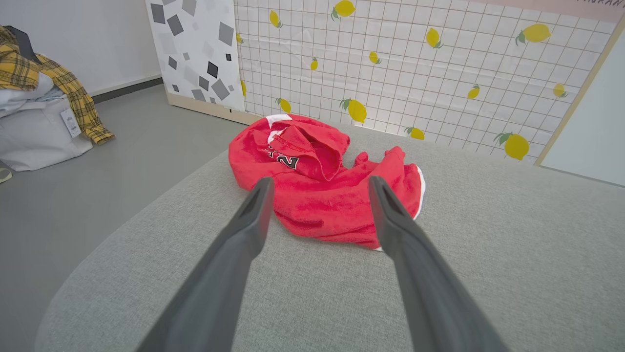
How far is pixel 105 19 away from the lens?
51.14 inches

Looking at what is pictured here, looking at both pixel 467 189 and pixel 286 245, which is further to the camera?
pixel 467 189

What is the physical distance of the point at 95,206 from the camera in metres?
0.771

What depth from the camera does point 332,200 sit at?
9.89 inches

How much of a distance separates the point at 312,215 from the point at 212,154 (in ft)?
2.969

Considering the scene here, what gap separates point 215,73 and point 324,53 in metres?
0.576

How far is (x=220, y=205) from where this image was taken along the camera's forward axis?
290 millimetres

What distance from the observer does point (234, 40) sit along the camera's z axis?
3.359 feet

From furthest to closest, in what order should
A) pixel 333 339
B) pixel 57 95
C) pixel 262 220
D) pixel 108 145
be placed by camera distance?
pixel 108 145 > pixel 57 95 > pixel 333 339 > pixel 262 220

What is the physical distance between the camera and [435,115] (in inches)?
34.25

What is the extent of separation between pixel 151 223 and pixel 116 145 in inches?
42.67

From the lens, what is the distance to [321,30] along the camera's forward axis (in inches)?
34.35

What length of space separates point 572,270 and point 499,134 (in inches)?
29.41

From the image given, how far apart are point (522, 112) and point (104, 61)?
2.070 meters

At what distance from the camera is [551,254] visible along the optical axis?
23.5 centimetres

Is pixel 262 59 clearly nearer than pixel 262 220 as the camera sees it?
No

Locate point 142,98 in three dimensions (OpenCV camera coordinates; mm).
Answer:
(-1124, -455, 1554)

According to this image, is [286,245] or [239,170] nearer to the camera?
[286,245]

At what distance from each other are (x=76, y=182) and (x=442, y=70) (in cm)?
138.3

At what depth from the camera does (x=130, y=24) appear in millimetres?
1426

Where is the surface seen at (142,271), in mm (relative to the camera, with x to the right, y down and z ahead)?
(-162, 101, 222)

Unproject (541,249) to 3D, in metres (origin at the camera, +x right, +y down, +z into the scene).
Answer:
(0.245, 0.088, 0.242)

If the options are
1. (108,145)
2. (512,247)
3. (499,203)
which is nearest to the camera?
(512,247)
